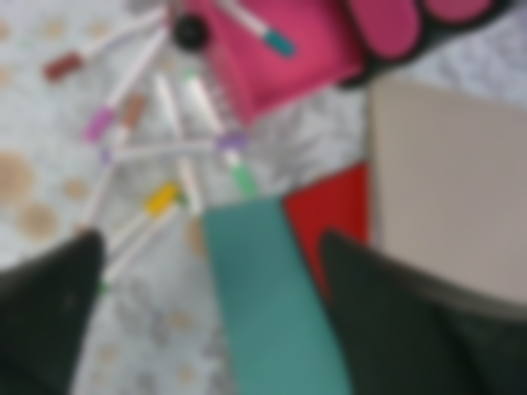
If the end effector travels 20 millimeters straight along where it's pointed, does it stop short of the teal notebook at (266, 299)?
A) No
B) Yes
B)

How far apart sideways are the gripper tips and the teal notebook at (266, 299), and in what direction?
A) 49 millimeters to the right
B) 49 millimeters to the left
A)

